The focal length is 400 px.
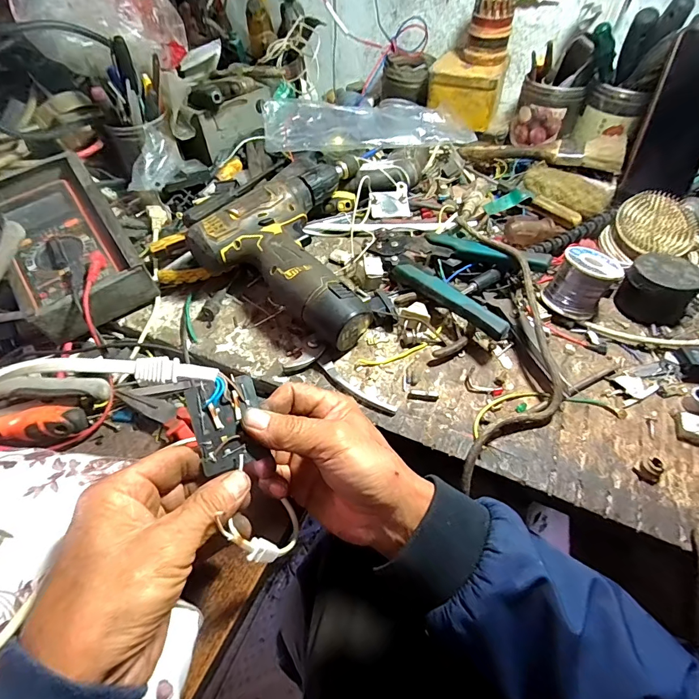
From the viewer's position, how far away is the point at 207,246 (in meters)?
0.372

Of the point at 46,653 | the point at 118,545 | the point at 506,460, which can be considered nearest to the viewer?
the point at 46,653

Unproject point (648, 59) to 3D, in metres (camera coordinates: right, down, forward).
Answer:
(0.358, -0.347, 0.479)

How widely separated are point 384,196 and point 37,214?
0.378 meters

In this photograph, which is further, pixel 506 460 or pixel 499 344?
pixel 499 344

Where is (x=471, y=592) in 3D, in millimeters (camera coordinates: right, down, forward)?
(77, 153, 251)

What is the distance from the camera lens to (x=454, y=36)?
61.8 cm

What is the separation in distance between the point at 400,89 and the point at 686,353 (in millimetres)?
531

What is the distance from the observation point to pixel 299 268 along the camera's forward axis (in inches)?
13.82

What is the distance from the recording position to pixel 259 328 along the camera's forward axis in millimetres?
392

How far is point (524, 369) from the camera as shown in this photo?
0.359 m

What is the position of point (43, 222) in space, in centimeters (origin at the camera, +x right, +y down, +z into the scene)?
(-31.7, -13.2, 41.5)

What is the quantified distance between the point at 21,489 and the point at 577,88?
28.98 inches

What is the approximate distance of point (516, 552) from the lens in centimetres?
25.6

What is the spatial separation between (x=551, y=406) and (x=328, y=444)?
0.611 feet

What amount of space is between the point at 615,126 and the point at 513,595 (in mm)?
588

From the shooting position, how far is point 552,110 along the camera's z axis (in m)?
0.548

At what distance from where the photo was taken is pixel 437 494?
0.271m

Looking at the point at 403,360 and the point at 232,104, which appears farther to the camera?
the point at 232,104

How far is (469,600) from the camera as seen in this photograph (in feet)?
0.822

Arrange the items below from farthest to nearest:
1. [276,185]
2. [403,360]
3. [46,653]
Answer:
[276,185] → [403,360] → [46,653]

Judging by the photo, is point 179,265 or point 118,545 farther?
point 179,265

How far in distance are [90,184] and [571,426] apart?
52.6cm
